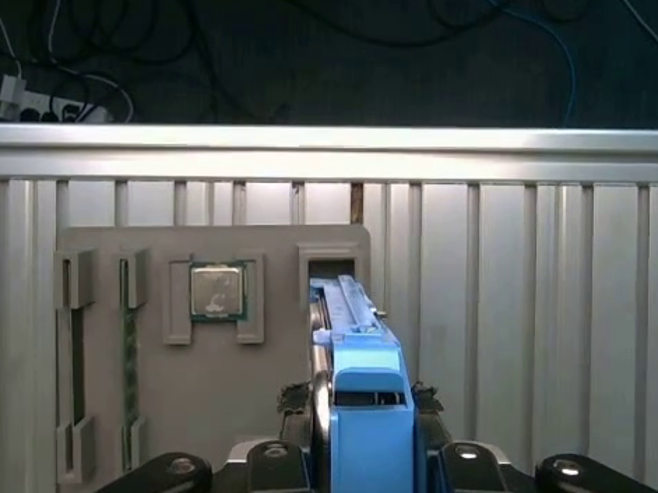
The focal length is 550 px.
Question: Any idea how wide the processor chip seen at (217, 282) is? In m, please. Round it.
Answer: around 0.03 m

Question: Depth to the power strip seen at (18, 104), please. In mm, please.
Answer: around 1151 mm

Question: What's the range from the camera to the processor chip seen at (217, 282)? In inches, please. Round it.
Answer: around 14 in

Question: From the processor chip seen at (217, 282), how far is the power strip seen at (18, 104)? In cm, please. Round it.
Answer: around 101 cm

